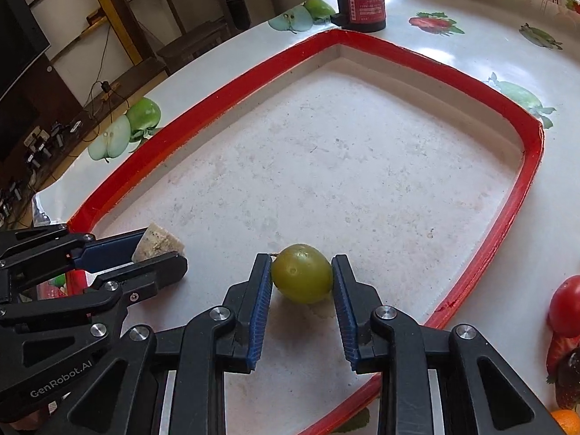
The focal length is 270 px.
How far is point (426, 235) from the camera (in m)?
0.130
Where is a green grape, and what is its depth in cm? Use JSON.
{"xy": [302, 273], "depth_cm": 10.7}
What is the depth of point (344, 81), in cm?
21.5
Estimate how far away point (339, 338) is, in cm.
11.2
